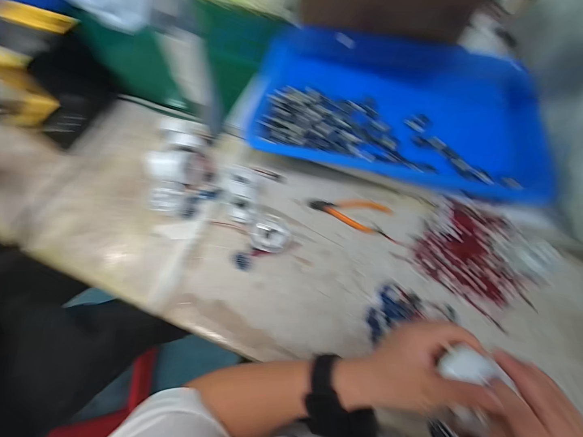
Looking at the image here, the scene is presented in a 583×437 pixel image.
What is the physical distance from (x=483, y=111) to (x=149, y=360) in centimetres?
124.6

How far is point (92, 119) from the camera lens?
476 millimetres

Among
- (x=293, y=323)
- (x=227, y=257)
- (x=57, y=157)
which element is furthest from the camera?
(x=57, y=157)

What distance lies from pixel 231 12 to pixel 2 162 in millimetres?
634

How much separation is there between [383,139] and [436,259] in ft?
0.709

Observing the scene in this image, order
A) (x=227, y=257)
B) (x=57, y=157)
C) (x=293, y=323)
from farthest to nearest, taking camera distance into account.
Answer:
(x=57, y=157), (x=227, y=257), (x=293, y=323)

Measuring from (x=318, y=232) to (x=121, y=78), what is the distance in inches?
18.62

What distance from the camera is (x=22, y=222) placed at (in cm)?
38.4

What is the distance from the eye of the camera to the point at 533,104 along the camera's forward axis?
427mm

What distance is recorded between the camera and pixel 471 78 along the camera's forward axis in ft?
1.898

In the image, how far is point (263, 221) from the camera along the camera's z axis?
0.376 metres

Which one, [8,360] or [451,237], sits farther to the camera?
[8,360]

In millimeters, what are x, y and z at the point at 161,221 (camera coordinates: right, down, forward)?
(-212, 4, 406)

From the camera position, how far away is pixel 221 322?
13.72 inches

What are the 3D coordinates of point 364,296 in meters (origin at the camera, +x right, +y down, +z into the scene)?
(0.105, 0.112, 0.355)

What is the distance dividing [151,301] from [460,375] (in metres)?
0.369

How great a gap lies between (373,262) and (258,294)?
177mm

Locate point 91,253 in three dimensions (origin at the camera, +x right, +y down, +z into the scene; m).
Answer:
(-0.304, 0.054, 0.377)

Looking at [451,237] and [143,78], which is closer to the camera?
[451,237]

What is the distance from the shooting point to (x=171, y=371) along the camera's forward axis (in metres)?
1.027

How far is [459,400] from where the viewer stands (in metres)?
0.190

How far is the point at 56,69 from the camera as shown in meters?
0.401
